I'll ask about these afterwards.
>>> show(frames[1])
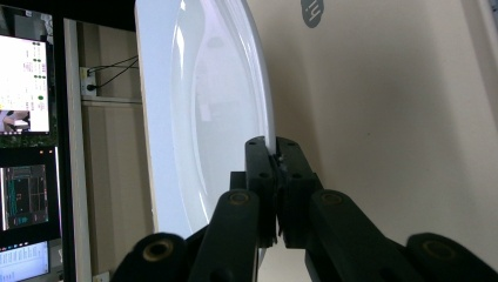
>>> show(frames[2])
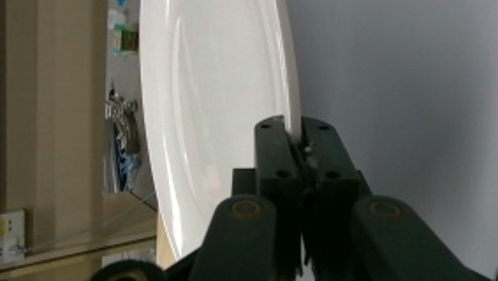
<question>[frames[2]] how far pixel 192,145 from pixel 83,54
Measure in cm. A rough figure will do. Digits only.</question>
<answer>125</answer>
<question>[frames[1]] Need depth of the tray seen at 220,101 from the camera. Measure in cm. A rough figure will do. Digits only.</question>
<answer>20</answer>
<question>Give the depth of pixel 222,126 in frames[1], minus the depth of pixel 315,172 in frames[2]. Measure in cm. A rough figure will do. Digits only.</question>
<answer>12</answer>
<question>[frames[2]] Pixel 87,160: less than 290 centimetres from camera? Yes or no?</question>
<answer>yes</answer>
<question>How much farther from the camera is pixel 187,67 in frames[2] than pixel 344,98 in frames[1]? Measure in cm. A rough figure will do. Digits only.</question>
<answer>5</answer>
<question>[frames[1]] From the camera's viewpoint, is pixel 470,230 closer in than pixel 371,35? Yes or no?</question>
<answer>yes</answer>
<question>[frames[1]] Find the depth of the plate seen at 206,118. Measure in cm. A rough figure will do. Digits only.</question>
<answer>22</answer>
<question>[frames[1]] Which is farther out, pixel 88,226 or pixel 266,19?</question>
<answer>pixel 88,226</answer>
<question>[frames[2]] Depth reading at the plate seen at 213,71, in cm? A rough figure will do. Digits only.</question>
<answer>20</answer>
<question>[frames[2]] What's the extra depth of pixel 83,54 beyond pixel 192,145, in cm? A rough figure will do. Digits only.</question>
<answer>109</answer>
